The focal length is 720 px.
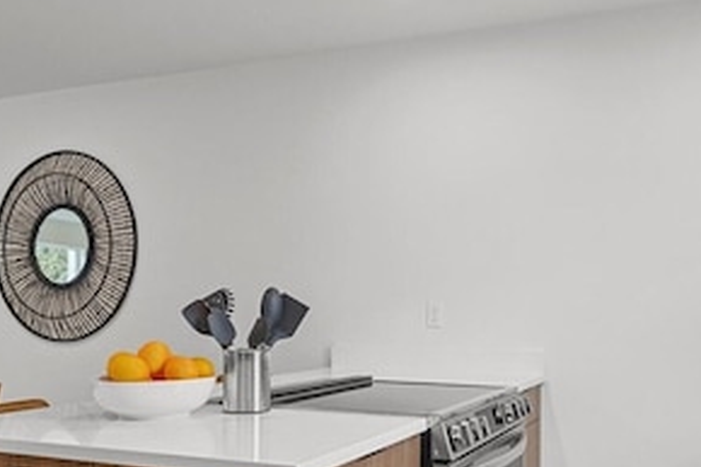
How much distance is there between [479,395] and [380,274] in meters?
1.17

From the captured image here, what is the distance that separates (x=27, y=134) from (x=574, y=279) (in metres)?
3.26

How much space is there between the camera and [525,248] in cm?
298

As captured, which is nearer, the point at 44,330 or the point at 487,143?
the point at 487,143

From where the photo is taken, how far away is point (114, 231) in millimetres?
4102

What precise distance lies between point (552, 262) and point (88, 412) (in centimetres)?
187

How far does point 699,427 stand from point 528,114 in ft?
4.78

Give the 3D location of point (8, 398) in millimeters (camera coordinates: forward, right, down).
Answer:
(4428, -1966, 983)

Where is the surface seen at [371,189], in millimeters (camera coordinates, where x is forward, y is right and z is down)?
(3394, 111, -190)

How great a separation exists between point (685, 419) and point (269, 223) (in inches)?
83.9

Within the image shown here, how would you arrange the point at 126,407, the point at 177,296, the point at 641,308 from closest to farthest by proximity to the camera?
the point at 126,407, the point at 641,308, the point at 177,296

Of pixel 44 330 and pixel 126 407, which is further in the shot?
pixel 44 330

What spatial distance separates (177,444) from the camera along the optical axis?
141 centimetres

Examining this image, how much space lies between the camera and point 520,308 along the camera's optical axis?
296 centimetres

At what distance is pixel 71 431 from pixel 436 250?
1.93 m

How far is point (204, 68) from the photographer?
155 inches

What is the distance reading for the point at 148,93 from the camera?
410cm

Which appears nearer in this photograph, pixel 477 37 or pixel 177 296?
pixel 477 37

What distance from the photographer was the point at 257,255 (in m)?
3.69

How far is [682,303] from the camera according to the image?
2668 millimetres

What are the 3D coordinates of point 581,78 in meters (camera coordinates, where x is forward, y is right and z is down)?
(2.96, 0.96, -0.63)

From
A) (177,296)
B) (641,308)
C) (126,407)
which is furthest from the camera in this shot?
(177,296)

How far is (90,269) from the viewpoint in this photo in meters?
4.17
